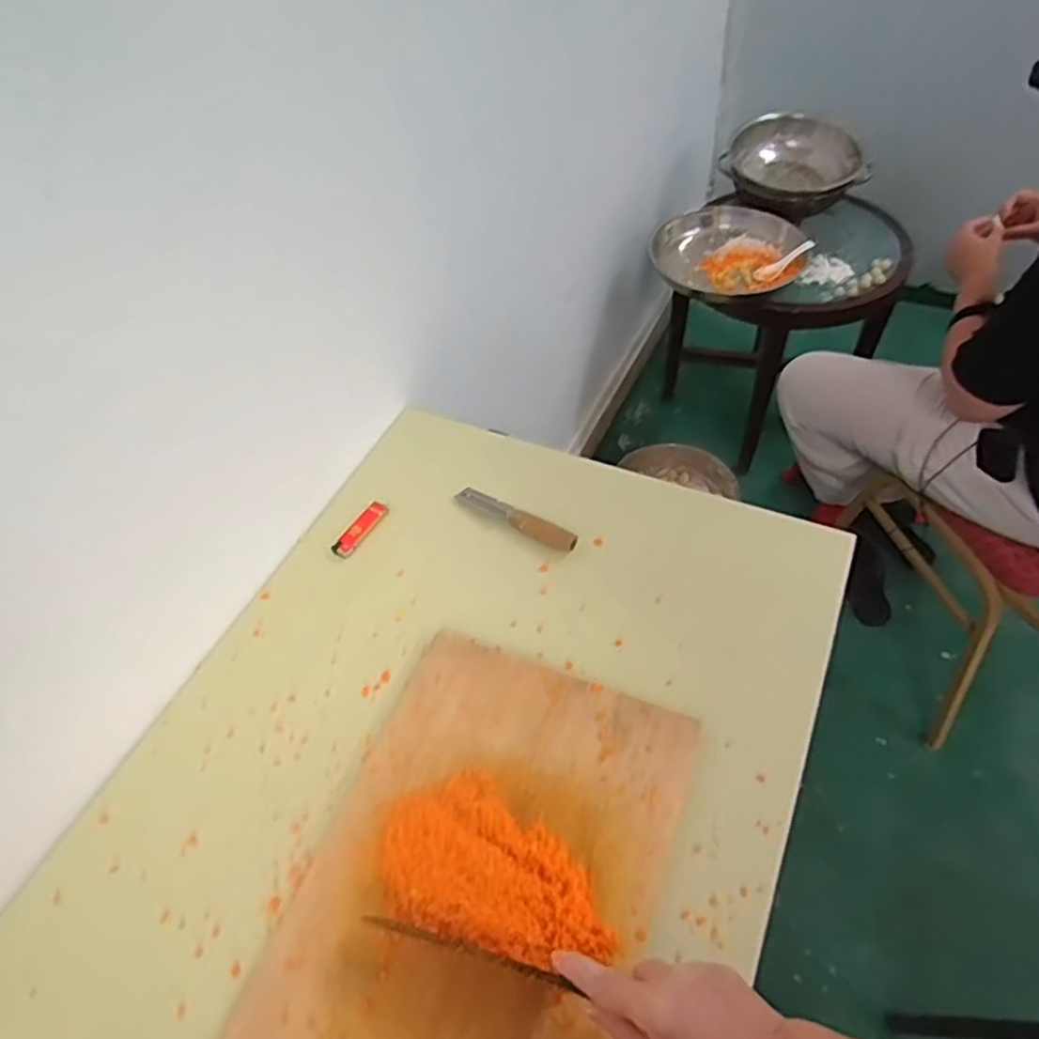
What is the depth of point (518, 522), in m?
0.79
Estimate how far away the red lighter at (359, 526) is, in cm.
81.5
